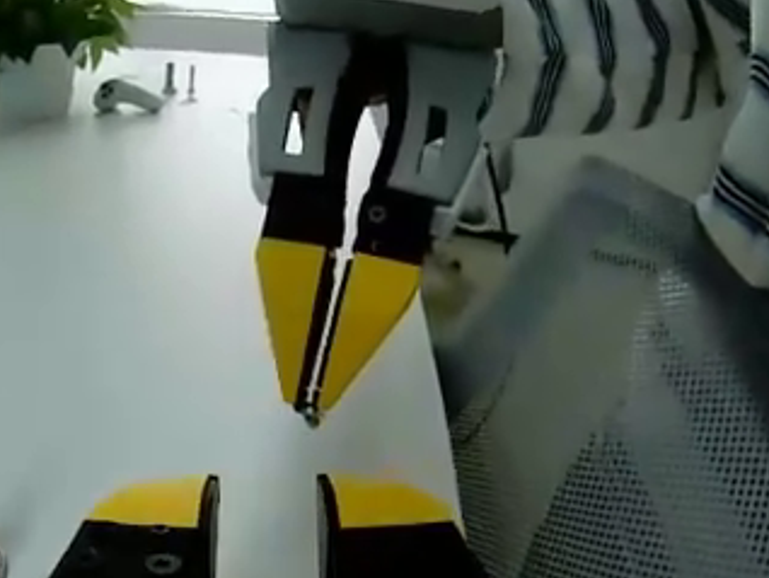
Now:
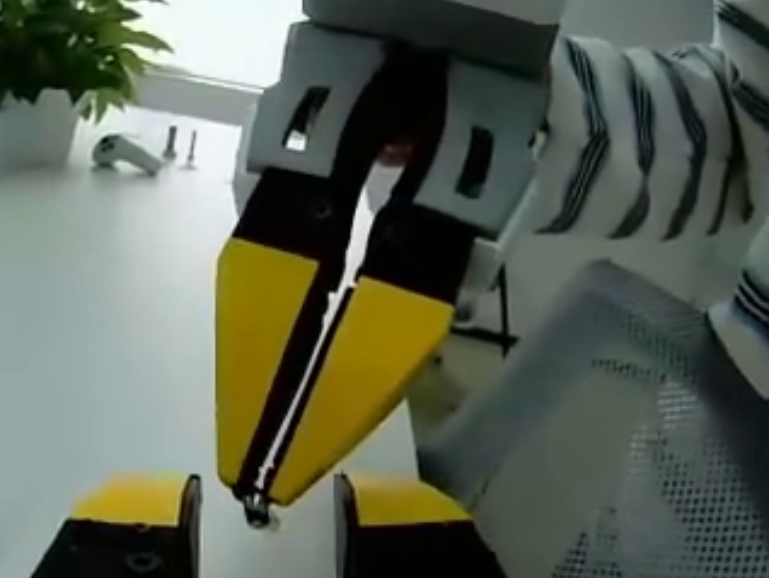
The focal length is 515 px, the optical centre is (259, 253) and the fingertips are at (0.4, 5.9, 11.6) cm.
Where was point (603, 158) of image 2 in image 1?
[562, 72]
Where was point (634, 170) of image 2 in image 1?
[596, 78]
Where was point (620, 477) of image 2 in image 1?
[625, 364]
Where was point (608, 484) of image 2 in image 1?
[614, 377]
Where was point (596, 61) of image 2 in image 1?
out of view
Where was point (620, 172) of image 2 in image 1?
[581, 83]
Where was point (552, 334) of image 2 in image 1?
[547, 233]
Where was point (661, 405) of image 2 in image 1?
[659, 291]
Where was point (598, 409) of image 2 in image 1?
[599, 302]
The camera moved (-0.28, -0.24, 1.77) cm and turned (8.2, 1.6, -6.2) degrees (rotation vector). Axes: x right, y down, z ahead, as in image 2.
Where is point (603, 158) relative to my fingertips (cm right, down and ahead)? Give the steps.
In image 1: (562, 72)
Lens distortion: too large to triangulate
Estimated depth ≈ 20.6 cm
Right of the camera ≈ 16.7 cm
Down from the camera ≈ -4.6 cm
Offset = (right, down, depth) - fingertips = (16.7, -4.6, 20.6) - (0.4, 5.9, 11.6) = (16.3, -10.5, 9.0) cm
Would closing now pinch that exact spot? no
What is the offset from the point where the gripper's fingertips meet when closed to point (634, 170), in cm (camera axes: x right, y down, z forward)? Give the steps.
In image 1: (596, 78)
Lens distortion: too large to triangulate
Estimated depth ≈ 21.0 cm
Right of the camera ≈ 19.3 cm
Down from the camera ≈ -4.2 cm
Offset = (right, down, depth) - fingertips = (19.3, -4.2, 21.0) - (0.4, 5.9, 11.6) = (18.9, -10.1, 9.4) cm
Would closing now pinch that exact spot? no
